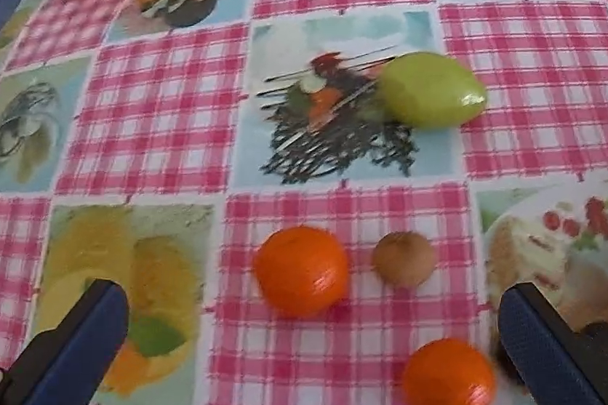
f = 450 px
Query: From the viewpoint of someone facing the lens, which side is the orange near (300, 265) on when compared to the green fruit near (429, 91), right or left?
a: left b: right
Result: b
Query: If the photo were rotated 90 degrees clockwise, which would be further right: the orange near (300, 265) or the green fruit near (429, 91)?
a: the green fruit b: the orange
Result: a
Query: If the brown fruit near (404, 255) is struck on the side facing toward the orange near (300, 265), which way does it get knocked from the camera's view, right or left?
a: left b: right
Result: b
